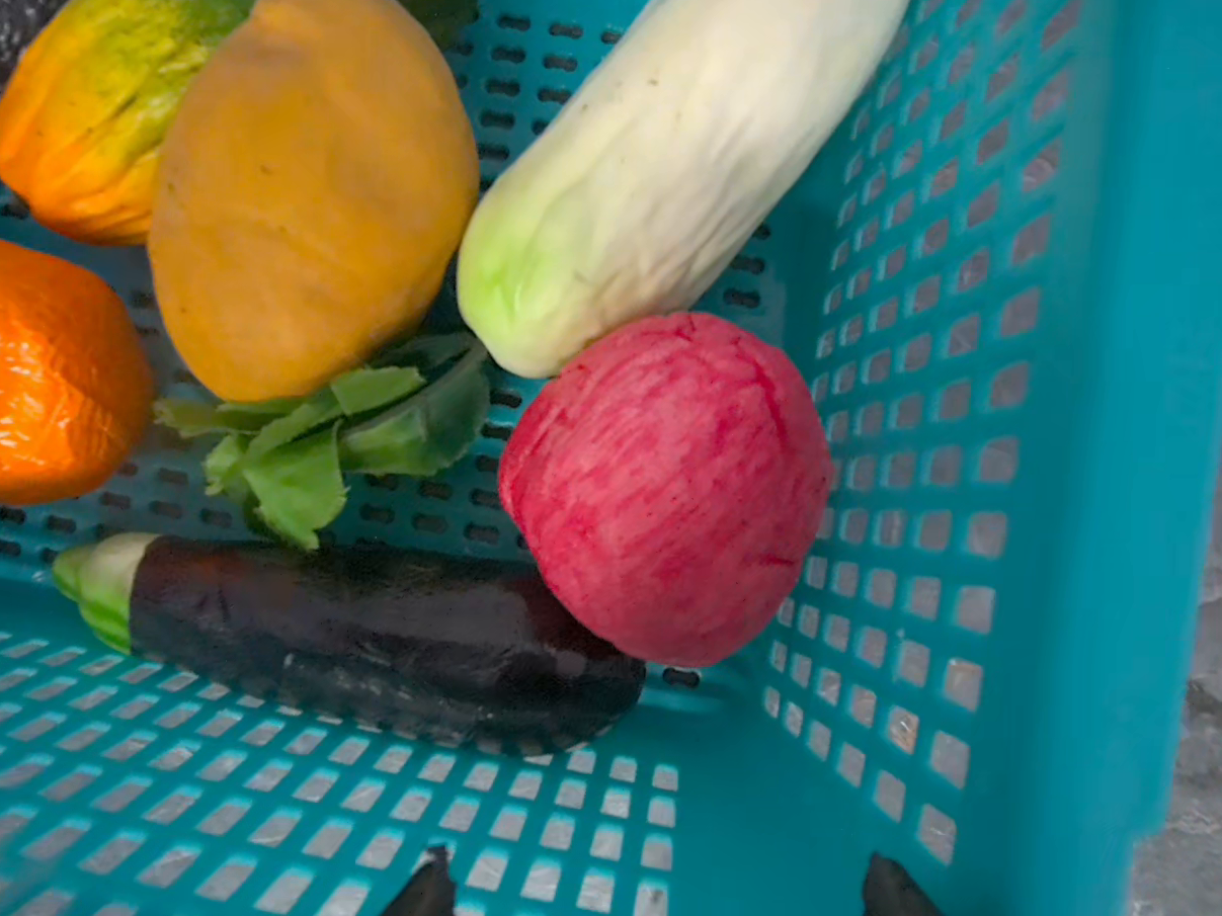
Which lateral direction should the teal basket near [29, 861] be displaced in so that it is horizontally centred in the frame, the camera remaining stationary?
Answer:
Right
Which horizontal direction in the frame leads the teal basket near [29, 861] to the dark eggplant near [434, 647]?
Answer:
Right
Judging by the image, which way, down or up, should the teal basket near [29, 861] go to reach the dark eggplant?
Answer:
Up
